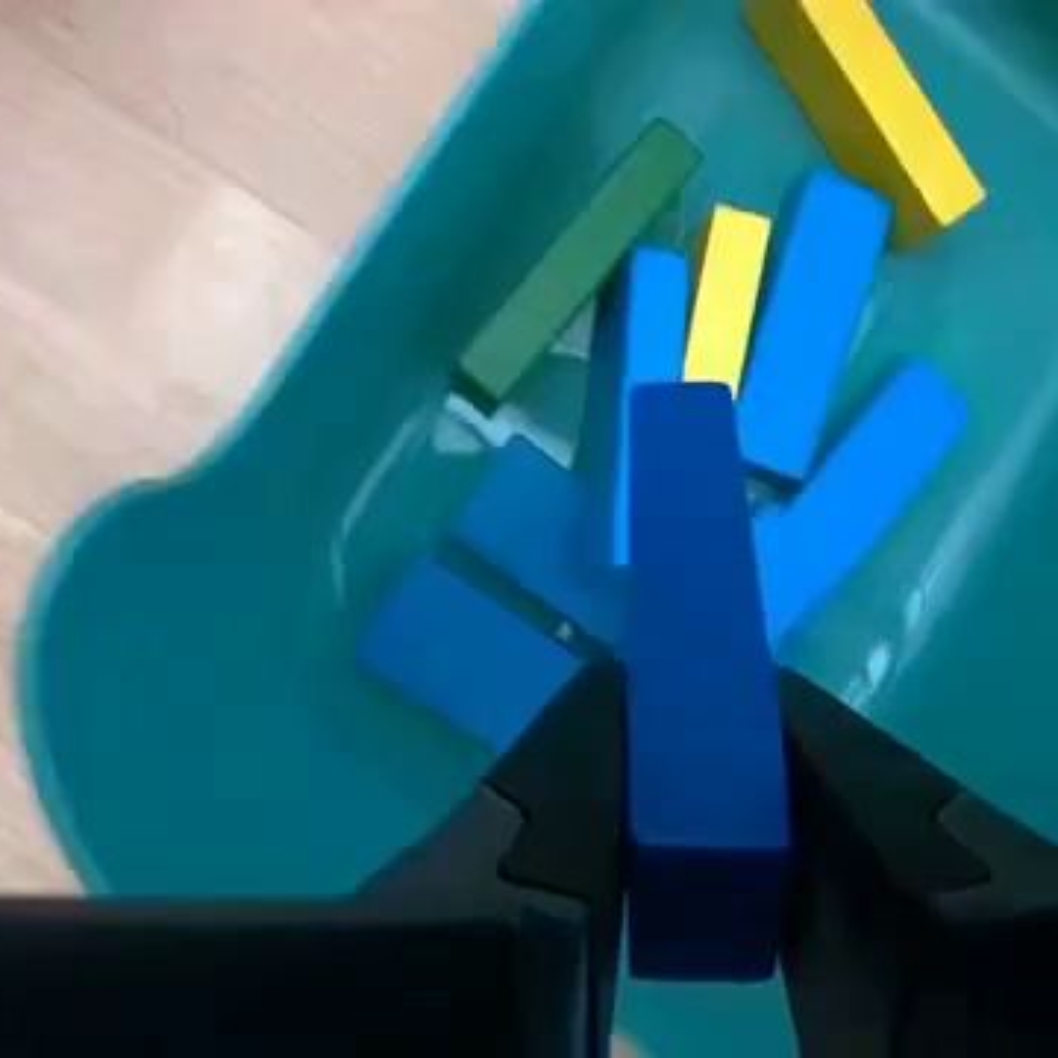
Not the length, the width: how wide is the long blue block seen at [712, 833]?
0.5 inches.
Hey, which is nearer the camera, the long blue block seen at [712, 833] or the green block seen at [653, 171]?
The long blue block.
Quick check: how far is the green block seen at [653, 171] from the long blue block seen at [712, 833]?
7.2 inches.
